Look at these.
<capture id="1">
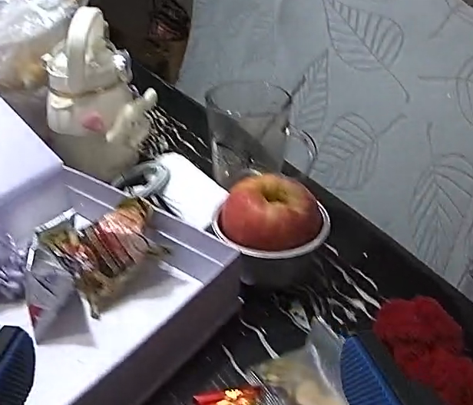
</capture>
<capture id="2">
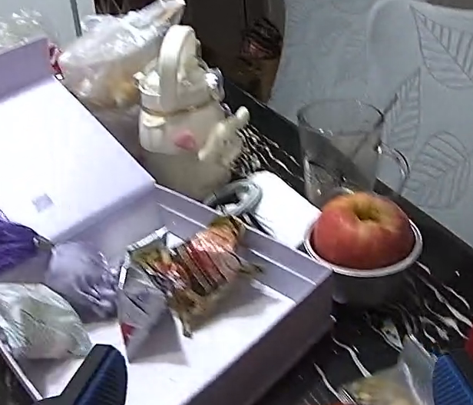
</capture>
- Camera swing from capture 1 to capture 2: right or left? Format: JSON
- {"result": "left"}
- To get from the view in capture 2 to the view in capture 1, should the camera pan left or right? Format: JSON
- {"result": "right"}
